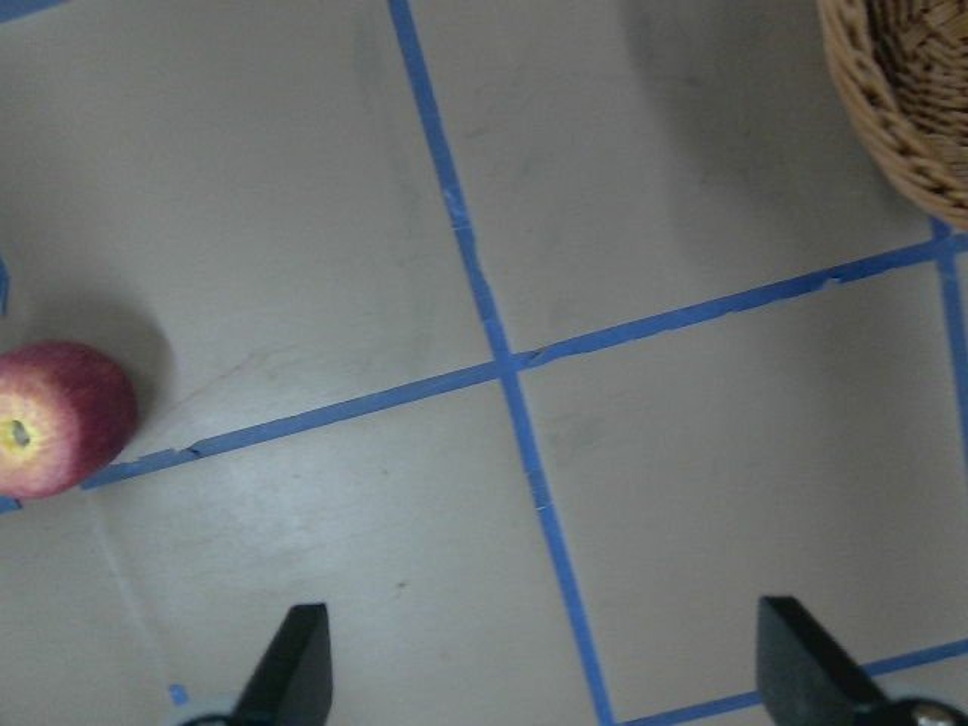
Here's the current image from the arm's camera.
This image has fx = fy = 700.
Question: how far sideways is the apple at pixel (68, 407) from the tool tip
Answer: Left 21.0 cm.

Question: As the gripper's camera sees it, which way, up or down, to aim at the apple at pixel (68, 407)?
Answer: Up.

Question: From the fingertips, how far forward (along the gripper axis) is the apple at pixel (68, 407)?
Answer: About 17.4 cm.

